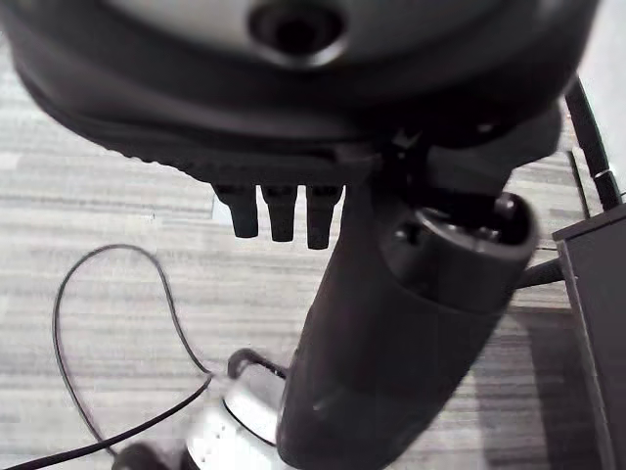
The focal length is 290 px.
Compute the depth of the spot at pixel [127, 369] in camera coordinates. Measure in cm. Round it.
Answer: Somewhere near 53 centimetres.
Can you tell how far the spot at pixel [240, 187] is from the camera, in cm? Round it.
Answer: 9 centimetres from the camera.
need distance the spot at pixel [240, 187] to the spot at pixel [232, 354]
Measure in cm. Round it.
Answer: Looks like 52 centimetres.
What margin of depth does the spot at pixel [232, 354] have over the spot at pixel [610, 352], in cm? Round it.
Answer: The gap is 21 centimetres.
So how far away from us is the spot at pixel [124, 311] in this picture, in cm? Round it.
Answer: 55 centimetres, roughly.
